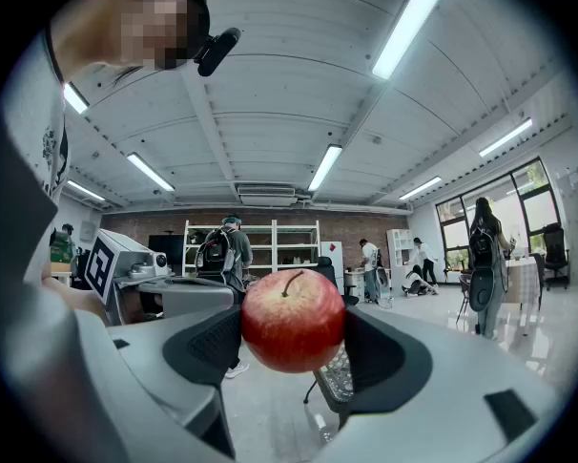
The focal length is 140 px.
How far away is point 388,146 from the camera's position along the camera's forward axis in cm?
181.3

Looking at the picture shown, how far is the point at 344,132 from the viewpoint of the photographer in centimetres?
165.4

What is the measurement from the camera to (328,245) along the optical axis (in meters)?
2.936

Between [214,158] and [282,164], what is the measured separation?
1149 millimetres

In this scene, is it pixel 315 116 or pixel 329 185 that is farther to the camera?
pixel 329 185

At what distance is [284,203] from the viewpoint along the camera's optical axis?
10.816 ft

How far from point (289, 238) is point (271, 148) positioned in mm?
2008

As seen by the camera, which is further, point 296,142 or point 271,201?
point 271,201

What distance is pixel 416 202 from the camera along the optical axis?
3510 millimetres

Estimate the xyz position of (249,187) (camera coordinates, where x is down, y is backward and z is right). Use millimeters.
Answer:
(-867, -2729, -786)

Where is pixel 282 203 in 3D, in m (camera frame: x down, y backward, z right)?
(-0.644, -3.294, -0.146)

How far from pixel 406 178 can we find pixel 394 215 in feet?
6.209

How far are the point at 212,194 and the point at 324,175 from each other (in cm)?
256.4

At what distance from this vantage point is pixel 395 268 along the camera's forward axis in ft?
10.874

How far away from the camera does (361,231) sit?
12.141ft

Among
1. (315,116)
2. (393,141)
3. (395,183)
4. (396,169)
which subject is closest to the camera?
(315,116)

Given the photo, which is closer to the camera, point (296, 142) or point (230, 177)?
point (296, 142)

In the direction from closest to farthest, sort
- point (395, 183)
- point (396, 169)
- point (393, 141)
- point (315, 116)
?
point (315, 116)
point (393, 141)
point (396, 169)
point (395, 183)

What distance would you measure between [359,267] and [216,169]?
3.889 metres

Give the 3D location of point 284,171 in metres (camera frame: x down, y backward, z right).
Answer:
(-1.119, -2.551, -0.085)

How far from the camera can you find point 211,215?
3.214 meters

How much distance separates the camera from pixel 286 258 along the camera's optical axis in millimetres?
3236

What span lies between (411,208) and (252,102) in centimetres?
491.8
